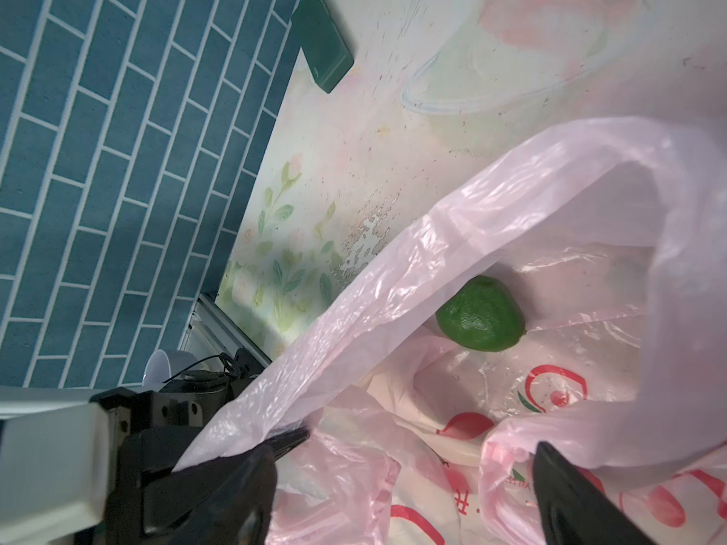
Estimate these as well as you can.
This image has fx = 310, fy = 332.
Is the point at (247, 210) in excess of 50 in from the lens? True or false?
false
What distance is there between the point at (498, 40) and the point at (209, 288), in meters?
roughly 0.681 m
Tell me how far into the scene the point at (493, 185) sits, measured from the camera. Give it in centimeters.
roughly 9.9 cm
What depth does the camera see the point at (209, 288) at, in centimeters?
roughly 72.2 cm
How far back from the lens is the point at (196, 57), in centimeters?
roughly 57.8 cm
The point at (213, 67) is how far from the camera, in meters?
roughly 0.598 m
